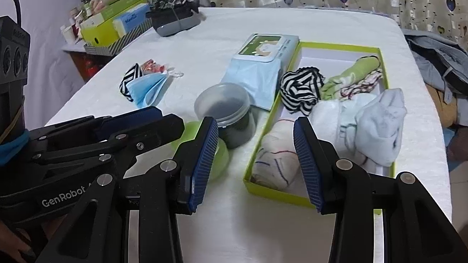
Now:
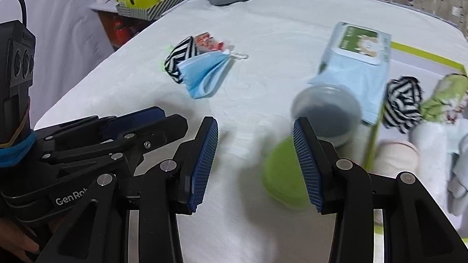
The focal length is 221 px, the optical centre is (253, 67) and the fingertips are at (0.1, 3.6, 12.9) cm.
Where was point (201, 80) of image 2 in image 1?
[144, 96]
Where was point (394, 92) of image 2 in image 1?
[289, 81]
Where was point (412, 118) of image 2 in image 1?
[305, 100]
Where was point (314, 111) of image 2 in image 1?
[214, 106]
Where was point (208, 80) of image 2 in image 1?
[151, 96]
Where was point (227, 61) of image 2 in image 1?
[165, 79]
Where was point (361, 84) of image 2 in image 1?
[255, 80]
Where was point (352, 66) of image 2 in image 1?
[248, 66]
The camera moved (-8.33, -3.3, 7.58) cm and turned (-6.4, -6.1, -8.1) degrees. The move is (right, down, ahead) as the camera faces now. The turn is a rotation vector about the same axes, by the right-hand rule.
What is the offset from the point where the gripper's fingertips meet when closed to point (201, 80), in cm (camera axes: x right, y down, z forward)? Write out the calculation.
Match in image 1: (144, 96)
Lens distortion: too large to triangulate
Depth ≈ 29.9 cm
Right of the camera ≈ -7.2 cm
Down from the camera ≈ 1.9 cm
From the fingertips = (right, down, depth) - fingertips = (-7.2, 1.9, 29.9) - (0.1, 3.6, 12.9) = (-7.3, -1.7, 17.0) cm
If I closed now, would that point be between the fingertips? no
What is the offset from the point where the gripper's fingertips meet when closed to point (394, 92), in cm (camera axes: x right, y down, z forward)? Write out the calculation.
Match in image 1: (289, 81)
Lens distortion: too large to triangulate
Depth ≈ 21.5 cm
Right of the camera ≈ 16.1 cm
Down from the camera ≈ 2.9 cm
From the fingertips = (right, down, depth) - fingertips = (16.1, 2.9, 21.5) - (0.1, 3.6, 12.9) = (16.0, -0.7, 8.6) cm
If I closed now, would that point be between the fingertips? no
